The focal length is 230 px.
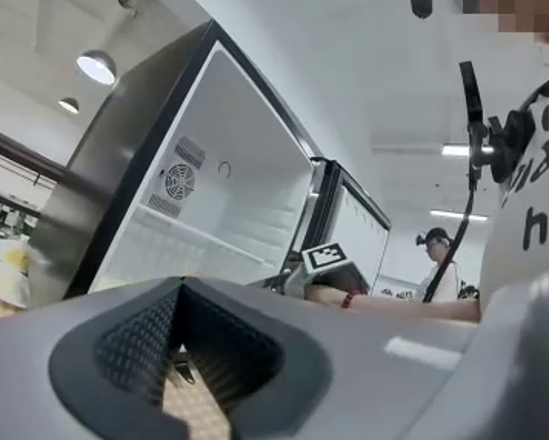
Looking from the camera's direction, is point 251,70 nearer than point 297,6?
Yes

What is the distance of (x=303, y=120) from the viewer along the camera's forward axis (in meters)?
2.060

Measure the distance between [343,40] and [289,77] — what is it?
4.551 ft

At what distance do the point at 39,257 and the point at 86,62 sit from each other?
274.2 cm

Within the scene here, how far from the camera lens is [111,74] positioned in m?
1.783

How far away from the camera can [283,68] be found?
1.658 meters

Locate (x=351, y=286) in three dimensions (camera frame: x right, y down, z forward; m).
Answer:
(0.108, 0.093, 0.342)

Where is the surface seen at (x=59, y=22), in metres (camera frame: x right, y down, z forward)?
(-2.714, -2.654, 1.454)

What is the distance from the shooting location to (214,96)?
33.4 centimetres

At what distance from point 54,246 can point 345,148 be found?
328.6cm

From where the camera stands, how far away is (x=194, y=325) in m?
0.100

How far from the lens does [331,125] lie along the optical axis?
2587mm

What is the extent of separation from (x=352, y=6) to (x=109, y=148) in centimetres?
296.2

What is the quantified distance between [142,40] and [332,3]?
7.986ft

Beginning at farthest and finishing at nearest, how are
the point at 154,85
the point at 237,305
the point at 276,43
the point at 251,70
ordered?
the point at 276,43, the point at 251,70, the point at 154,85, the point at 237,305

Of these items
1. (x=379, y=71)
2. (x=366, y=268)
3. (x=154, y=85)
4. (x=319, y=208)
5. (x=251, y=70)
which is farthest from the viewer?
(x=379, y=71)

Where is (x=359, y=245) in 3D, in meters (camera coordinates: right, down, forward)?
(0.225, 0.070, 0.656)

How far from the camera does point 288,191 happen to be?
1.794ft

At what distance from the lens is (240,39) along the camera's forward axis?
48.38 inches

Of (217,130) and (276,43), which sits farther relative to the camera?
(276,43)

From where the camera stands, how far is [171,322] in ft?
0.322

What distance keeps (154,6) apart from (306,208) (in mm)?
2933
